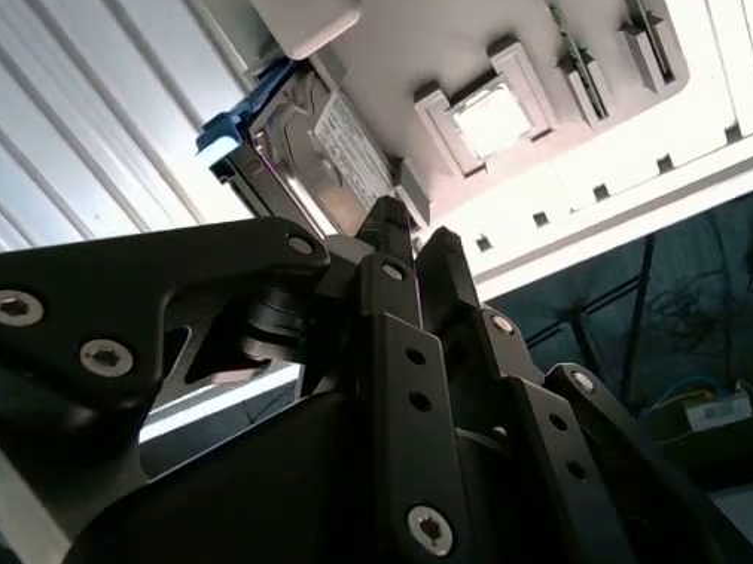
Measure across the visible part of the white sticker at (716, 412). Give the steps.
Physical span ~ 15.7 cm
Opposite edges: (689, 419), (750, 405)
Apparent span = sqrt((750 - 689)**2 + (419 - 405)**2) = 63 px
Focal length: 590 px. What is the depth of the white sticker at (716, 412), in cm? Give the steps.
Distance = focal length * physical span / apparent span = 590 * 15.7 / 63 = 147.0 cm
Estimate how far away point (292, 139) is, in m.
0.228
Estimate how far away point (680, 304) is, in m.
1.400
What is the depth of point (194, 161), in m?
0.376
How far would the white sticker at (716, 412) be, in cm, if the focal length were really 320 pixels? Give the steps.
Distance = focal length * physical span / apparent span = 320 * 15.7 / 63 = 79.7 cm
